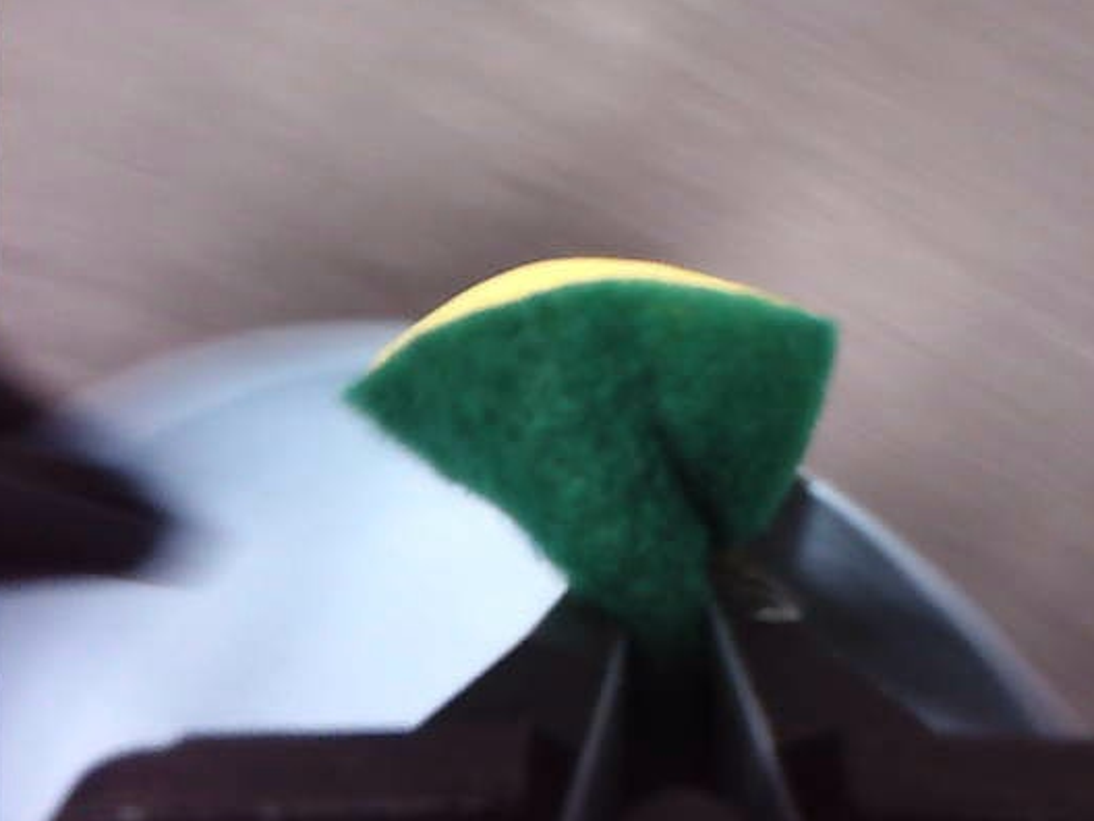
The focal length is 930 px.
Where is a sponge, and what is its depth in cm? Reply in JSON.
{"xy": [630, 405], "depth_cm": 10.6}
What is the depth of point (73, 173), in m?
0.39
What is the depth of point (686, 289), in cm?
11.3
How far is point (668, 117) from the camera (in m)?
0.40
